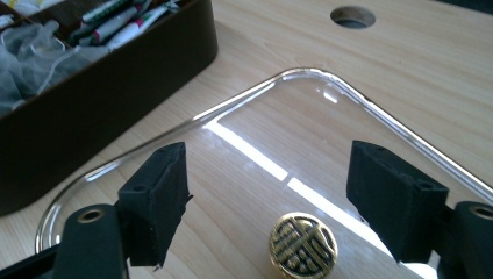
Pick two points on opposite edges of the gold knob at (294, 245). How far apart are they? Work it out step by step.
True size ≈ 3.2 cm
Edge pixels: (269, 245), (336, 245)
Apparent size = 336 - 269 = 67 px
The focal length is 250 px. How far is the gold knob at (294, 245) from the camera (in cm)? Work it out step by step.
Depth = focal length * true size / apparent size = 250 * 3.2 / 67 = 11.9 cm
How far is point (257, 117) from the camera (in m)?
0.209
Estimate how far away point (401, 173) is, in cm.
7.2
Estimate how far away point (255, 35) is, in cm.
27.7
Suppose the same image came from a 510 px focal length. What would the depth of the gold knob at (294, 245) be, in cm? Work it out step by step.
Depth = focal length * true size / apparent size = 510 * 3.2 / 67 = 24.4 cm
